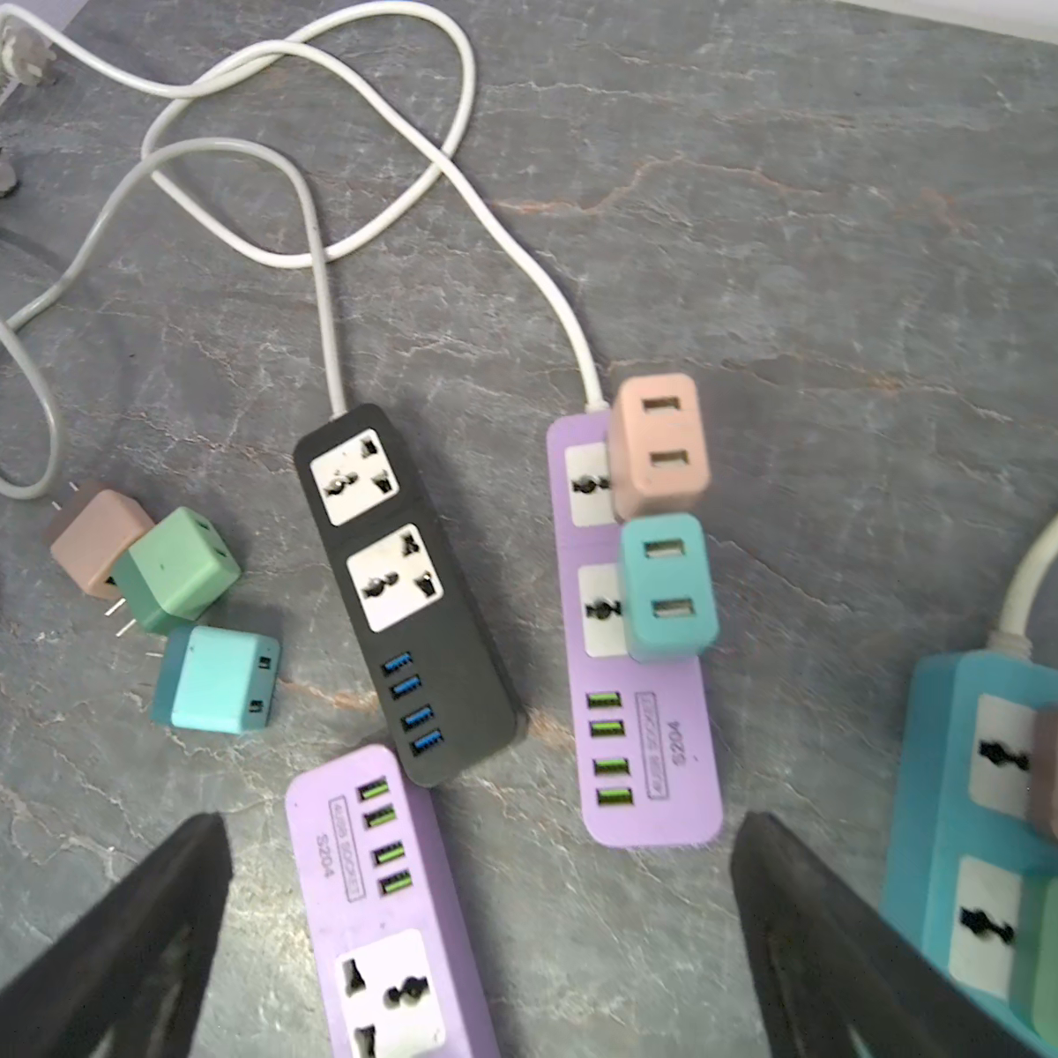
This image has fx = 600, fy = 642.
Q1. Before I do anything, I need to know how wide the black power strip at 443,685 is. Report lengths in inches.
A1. 2.0 inches

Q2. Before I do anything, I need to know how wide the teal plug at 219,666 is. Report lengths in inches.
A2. 2.0 inches

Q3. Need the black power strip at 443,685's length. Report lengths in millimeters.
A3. 157 millimeters

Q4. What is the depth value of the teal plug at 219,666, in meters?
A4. 0.264 meters

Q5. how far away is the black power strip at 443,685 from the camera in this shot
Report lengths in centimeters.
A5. 23.8 centimeters

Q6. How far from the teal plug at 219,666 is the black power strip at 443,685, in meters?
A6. 0.104 meters

